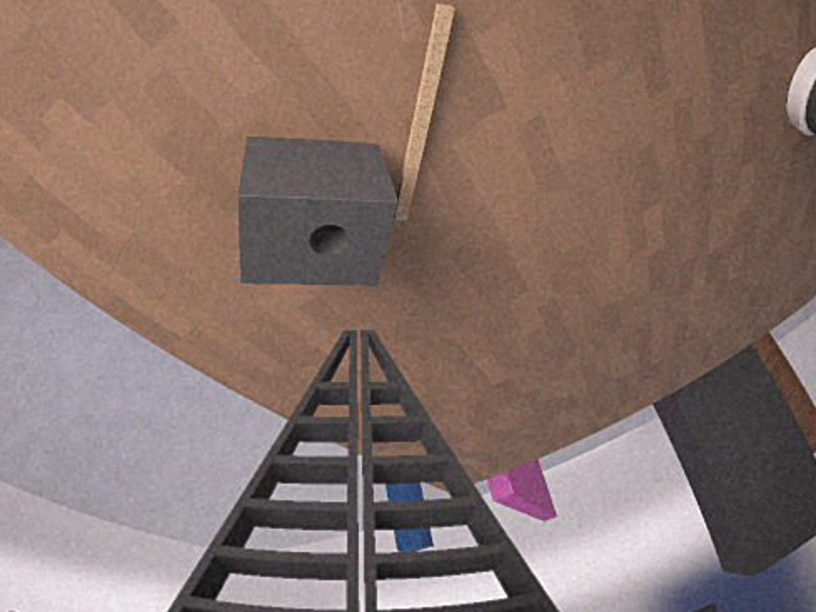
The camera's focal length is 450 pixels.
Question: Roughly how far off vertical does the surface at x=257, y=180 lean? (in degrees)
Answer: 0 deg.

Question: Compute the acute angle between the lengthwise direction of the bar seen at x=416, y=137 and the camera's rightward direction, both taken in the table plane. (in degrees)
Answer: 78 deg.

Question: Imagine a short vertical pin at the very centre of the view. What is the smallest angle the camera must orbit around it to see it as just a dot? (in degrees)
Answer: 51 deg.

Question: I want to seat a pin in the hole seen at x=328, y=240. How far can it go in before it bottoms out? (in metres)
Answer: 0.017 metres.

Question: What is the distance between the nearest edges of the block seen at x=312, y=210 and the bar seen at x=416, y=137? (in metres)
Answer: 0.018 metres.

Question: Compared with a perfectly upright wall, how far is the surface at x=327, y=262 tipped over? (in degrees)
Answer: 88 deg.

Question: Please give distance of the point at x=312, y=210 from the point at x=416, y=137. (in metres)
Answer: 0.085 metres.

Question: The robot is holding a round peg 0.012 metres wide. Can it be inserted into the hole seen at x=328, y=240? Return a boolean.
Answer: True

